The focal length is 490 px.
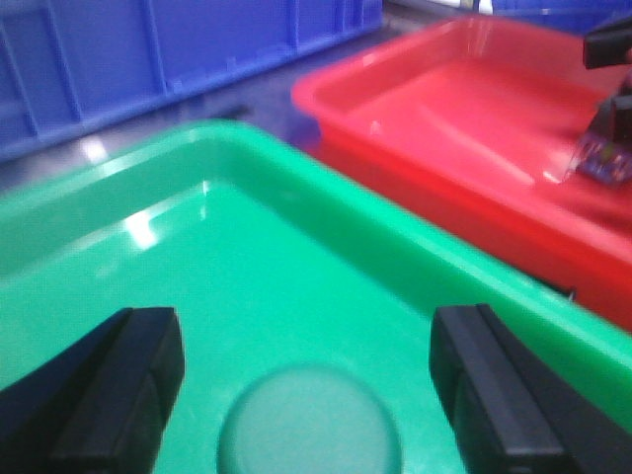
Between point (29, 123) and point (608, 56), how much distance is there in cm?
37.3

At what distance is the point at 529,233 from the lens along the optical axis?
0.235 meters

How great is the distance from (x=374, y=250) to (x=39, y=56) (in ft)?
0.770

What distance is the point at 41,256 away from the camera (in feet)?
0.806

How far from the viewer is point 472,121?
1.174ft

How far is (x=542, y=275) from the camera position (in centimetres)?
23.6

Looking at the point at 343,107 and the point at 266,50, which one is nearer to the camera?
the point at 343,107

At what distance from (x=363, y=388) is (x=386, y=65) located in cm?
32.2

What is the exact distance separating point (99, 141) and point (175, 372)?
269 millimetres

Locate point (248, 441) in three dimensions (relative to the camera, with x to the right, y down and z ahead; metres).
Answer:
(-0.012, 0.047, 0.102)

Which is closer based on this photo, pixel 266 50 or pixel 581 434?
pixel 581 434

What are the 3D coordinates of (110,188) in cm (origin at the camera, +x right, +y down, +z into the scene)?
(-10.3, -1.5, 26.0)

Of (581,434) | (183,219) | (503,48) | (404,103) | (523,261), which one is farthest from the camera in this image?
(503,48)

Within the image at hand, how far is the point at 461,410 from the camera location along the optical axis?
8.8cm

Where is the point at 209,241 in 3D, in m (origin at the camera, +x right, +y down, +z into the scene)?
(-0.050, 0.014, 0.257)

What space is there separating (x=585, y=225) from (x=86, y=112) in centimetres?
30.8

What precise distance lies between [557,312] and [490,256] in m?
0.065

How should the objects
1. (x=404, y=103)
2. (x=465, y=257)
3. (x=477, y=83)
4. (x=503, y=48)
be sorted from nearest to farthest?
1. (x=465, y=257)
2. (x=404, y=103)
3. (x=477, y=83)
4. (x=503, y=48)

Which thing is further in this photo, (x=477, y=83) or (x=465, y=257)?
(x=477, y=83)

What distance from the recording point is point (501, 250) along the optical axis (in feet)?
0.812

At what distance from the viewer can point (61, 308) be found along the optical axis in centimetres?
22.4

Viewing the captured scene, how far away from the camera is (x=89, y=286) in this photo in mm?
233

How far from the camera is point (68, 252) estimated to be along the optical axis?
0.818 ft
